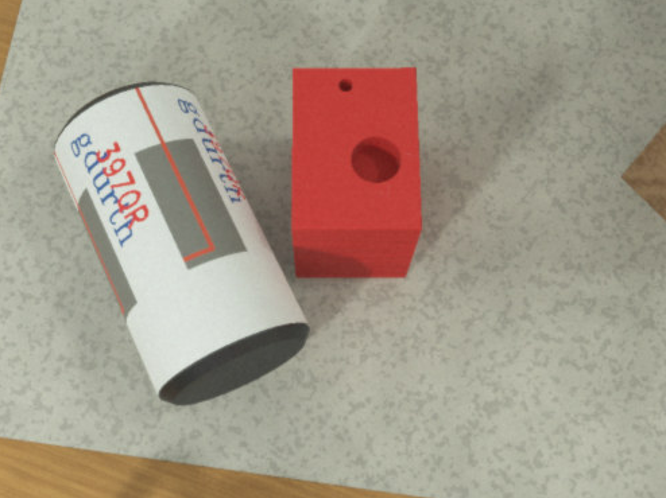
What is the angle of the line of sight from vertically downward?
about 18°

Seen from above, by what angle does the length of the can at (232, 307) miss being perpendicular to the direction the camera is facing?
about 64°

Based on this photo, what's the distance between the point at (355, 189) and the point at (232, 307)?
about 66 mm

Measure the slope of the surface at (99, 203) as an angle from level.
about 43°

